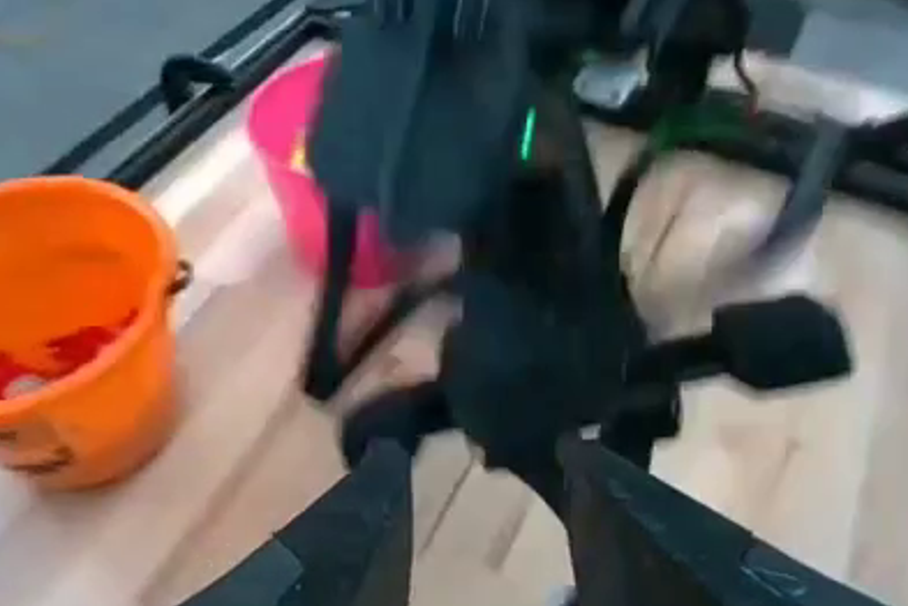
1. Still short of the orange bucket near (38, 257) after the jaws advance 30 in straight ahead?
no
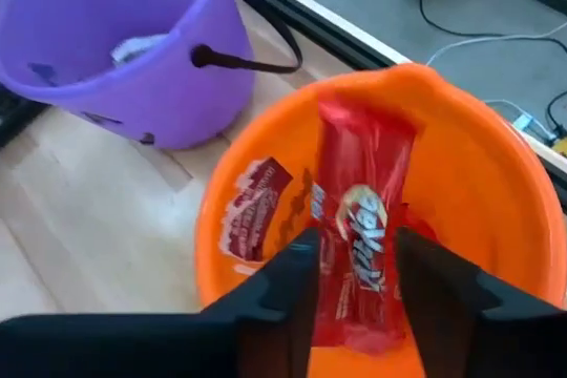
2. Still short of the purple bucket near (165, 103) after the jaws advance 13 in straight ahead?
no
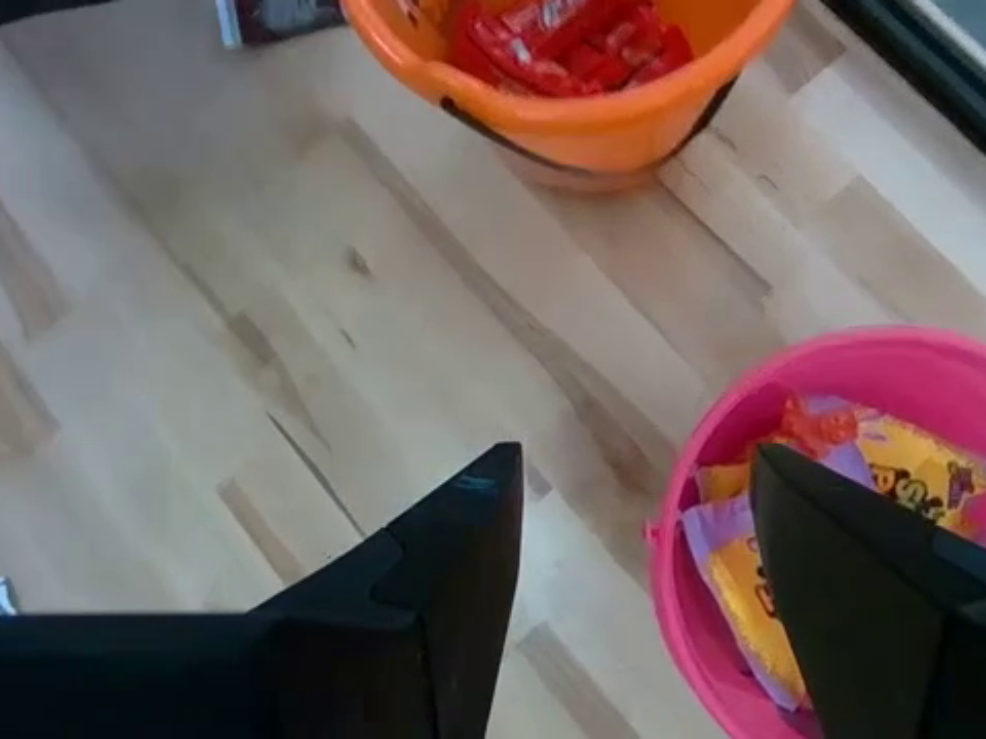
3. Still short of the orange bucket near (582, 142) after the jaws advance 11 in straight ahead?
no
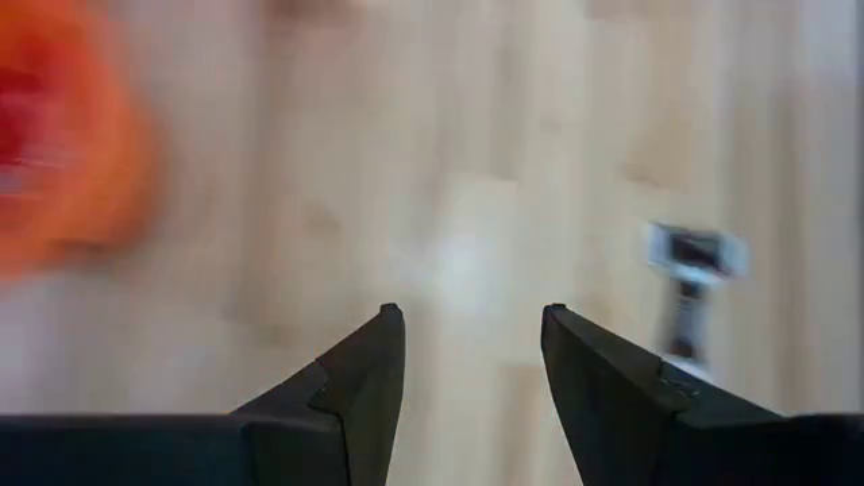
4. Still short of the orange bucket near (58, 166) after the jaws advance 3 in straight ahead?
yes
